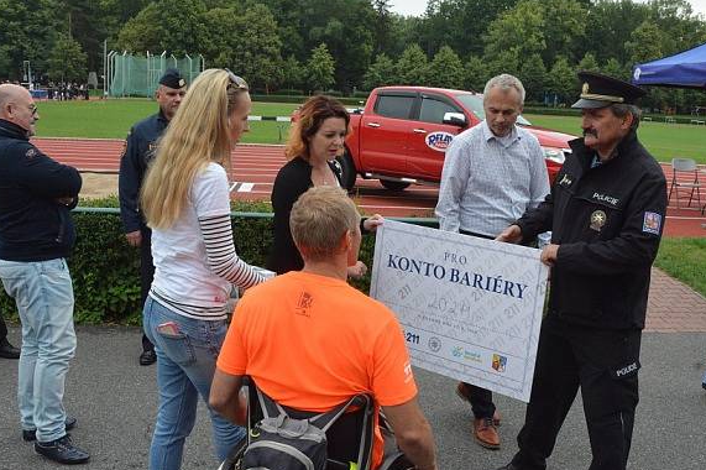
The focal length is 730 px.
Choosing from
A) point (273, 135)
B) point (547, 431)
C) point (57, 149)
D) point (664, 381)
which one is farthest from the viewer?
point (273, 135)

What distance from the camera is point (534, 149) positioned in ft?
13.9

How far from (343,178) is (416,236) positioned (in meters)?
0.57

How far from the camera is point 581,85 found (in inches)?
130

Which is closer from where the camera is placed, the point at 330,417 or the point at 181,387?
the point at 330,417

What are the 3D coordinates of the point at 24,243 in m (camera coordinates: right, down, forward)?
(-1.66, 0.04, 3.80)

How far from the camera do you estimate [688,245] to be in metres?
9.58

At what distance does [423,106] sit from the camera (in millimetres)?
13162

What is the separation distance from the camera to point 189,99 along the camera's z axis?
9.16 ft

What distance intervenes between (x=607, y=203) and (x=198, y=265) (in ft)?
5.71

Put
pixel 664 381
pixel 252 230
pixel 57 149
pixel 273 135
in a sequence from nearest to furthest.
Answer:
pixel 664 381 < pixel 252 230 < pixel 57 149 < pixel 273 135

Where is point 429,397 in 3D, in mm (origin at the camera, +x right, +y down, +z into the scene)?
(520, 1103, 4931)

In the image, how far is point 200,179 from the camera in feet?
8.94

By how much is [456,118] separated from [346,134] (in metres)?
8.77

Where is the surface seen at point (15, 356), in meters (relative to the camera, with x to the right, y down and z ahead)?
(-2.45, 0.89, 5.43)

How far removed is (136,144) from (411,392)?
363 cm

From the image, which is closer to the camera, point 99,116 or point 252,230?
point 252,230

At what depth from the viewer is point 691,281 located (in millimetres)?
7866

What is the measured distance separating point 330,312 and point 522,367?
157 centimetres

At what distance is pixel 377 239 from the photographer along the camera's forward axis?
368 cm

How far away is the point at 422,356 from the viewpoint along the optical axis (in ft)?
12.4

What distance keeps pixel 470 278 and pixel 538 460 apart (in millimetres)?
1064

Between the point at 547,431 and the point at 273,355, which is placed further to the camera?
the point at 547,431
